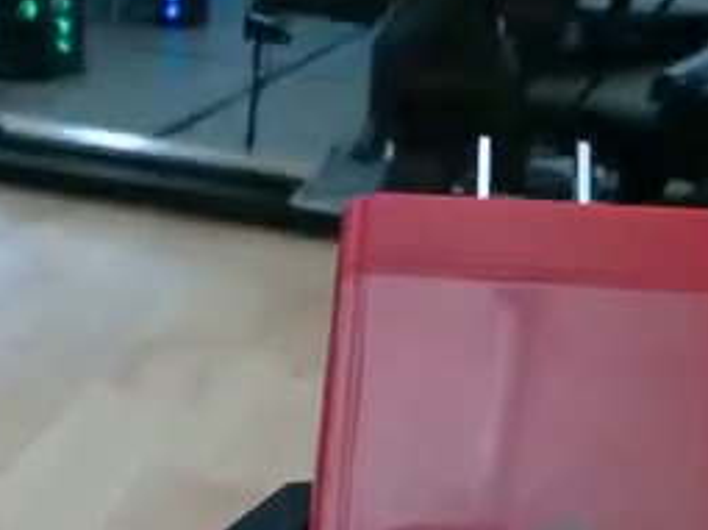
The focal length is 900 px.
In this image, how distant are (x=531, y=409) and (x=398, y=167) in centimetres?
50.9

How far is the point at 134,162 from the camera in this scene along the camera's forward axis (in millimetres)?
678

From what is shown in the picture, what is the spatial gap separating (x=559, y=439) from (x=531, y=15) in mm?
324

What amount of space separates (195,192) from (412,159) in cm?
14.8

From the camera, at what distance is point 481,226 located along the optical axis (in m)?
0.108

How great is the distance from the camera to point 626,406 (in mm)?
95

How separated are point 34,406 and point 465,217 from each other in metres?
0.324

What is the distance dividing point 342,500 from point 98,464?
28.5 cm

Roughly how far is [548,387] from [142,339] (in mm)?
382

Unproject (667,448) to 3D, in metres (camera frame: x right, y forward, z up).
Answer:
(0.033, 0.092, -0.019)

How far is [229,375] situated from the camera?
43.2 centimetres

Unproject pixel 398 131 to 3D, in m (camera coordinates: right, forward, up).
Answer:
(0.030, 0.589, 0.084)

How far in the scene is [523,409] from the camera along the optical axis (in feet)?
0.315

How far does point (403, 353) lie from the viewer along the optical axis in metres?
0.101

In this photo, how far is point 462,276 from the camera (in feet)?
0.345

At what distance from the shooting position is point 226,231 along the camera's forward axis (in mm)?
611

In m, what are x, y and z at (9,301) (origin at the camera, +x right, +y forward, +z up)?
(-0.178, 0.483, -0.020)

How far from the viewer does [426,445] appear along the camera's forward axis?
95 mm
